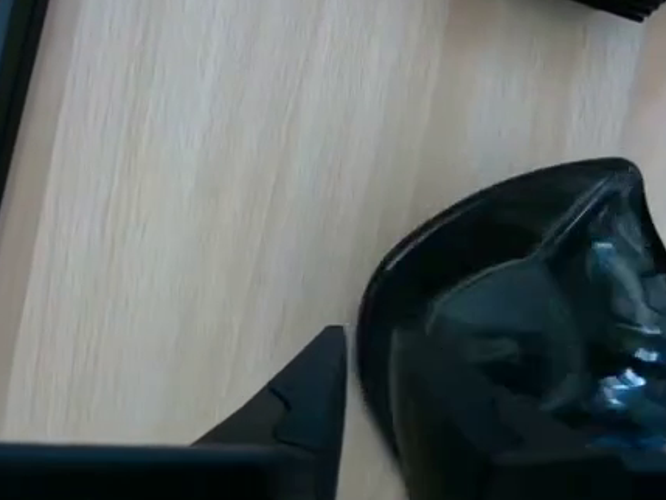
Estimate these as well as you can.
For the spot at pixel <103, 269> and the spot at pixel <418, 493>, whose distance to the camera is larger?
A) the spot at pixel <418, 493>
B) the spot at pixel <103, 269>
B) the spot at pixel <103, 269>
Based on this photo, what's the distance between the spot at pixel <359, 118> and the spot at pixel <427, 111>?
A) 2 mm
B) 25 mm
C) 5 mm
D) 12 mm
B) 25 mm
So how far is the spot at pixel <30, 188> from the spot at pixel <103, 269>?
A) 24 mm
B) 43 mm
B) 43 mm
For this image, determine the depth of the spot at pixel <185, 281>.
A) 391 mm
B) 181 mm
B) 181 mm
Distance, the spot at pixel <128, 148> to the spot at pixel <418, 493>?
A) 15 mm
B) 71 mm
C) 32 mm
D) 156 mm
D) 156 mm
